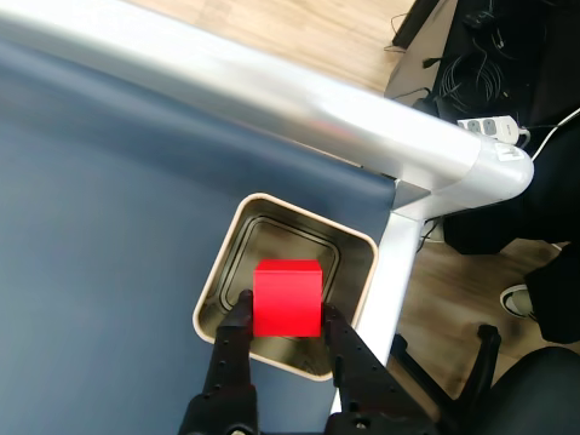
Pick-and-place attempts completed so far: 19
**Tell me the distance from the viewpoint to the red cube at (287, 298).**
5.7 in

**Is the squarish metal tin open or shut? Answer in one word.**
Open

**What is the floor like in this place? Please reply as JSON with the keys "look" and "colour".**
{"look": "wood", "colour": "light brown"}

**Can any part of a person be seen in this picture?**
Yes, a foot and dark clothing.

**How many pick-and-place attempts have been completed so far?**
So far, 19 pick-and-place attempts have been completed.

